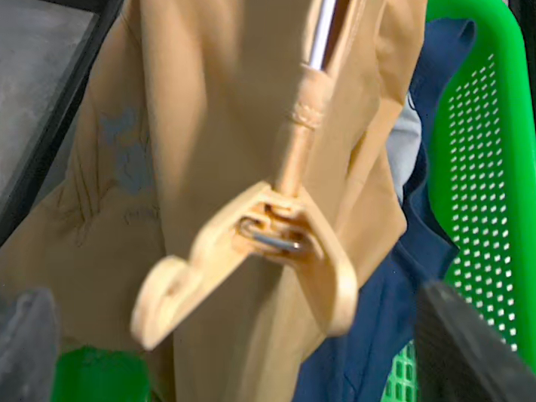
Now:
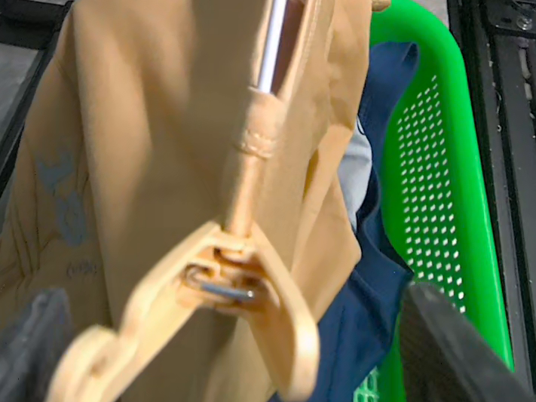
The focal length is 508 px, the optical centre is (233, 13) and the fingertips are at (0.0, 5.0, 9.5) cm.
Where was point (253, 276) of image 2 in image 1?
[299, 231]
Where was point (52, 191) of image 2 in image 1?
[113, 142]
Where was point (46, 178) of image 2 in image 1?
[108, 130]
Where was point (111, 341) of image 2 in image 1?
[183, 269]
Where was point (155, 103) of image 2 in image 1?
[211, 69]
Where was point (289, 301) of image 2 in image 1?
[332, 253]
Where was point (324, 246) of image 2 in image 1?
[369, 217]
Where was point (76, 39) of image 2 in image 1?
[141, 2]
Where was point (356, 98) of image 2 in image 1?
[408, 73]
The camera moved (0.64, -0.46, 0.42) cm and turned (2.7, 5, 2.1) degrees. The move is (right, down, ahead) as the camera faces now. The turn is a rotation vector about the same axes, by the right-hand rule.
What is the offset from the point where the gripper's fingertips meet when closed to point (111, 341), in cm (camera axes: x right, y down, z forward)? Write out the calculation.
In image 1: (183, 269)
Lens distortion: small, but non-square pixels can throw off triangulation
Estimated depth ≈ 8.4 cm
Right of the camera ≈ -2.0 cm
Down from the camera ≈ 5.1 cm
From the fingertips = (right, down, depth) - fingertips = (-2.0, 5.1, 8.4) - (0.0, 5.0, 9.5) = (-2.0, 0.1, -1.1) cm
If I closed now, would that point be between the fingertips? maybe
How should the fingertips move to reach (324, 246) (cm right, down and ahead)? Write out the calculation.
In image 1: (369, 217)
Lens distortion: small, but non-square pixels can throw off triangulation
Estimated depth ≈ 32.5 cm
Right of the camera ≈ 5.8 cm
Down from the camera ≈ 13.9 cm
From the fingertips = (right, down, depth) - fingertips = (5.8, 13.9, 32.5) - (0.0, 5.0, 9.5) = (5.8, 8.9, 23.0) cm
If I closed now, would that point be between the fingertips? no
